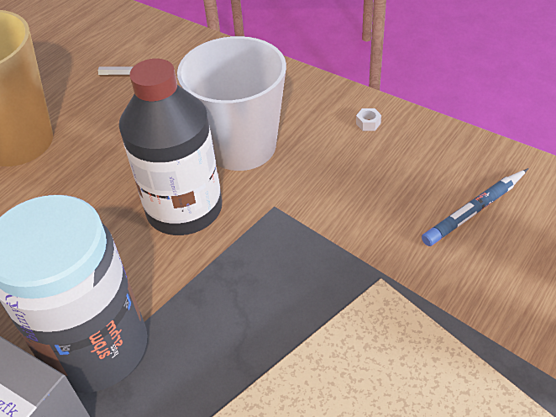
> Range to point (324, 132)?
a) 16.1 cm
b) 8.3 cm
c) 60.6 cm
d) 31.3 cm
c) 60.6 cm
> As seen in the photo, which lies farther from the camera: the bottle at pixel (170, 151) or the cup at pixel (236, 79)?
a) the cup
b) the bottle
a) the cup
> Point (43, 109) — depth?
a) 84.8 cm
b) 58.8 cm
b) 58.8 cm
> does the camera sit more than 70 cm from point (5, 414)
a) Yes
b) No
b) No
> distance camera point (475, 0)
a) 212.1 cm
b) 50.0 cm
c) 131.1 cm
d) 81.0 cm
a) 212.1 cm
